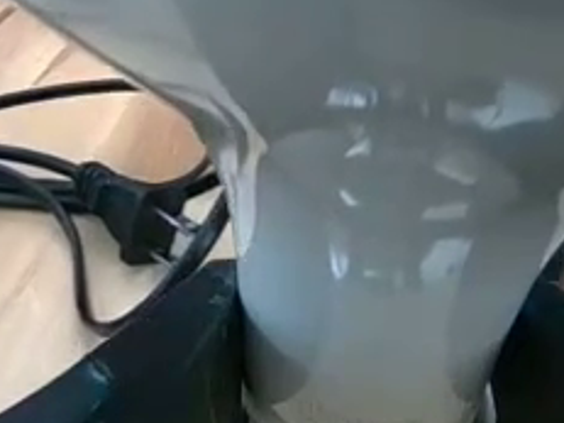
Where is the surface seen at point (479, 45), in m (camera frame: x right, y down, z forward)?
(0.012, -0.010, 0.049)

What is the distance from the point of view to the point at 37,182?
25.2 centimetres

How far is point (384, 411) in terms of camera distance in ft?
0.277

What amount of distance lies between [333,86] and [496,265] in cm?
2.6

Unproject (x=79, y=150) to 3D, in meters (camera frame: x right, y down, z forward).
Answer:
(-0.076, -0.023, 0.293)

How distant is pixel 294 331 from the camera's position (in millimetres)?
80

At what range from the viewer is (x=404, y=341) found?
3.01 inches

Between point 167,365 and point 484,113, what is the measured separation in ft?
0.125

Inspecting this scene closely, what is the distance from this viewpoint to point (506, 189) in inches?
2.44

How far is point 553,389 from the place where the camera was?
0.271ft

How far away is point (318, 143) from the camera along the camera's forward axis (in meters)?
0.061

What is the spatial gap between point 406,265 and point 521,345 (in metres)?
0.028

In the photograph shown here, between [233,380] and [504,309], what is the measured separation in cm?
3.2

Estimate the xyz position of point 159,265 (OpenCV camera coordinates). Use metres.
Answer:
(-0.038, 0.016, 0.247)

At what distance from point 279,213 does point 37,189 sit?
19.5 centimetres

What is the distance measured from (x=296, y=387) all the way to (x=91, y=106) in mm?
255

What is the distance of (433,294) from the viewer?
0.236ft

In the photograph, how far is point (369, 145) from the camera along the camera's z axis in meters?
0.060
